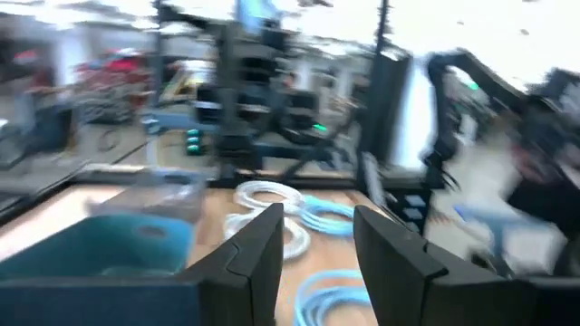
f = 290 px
Measured from the camera, the spot at (14, 52) is 2.676 metres away.
As far as I can tell, the spot at (377, 292) is 0.084 metres from the camera.
The spot at (107, 47) and the spot at (119, 248) are 3.551 metres apart.
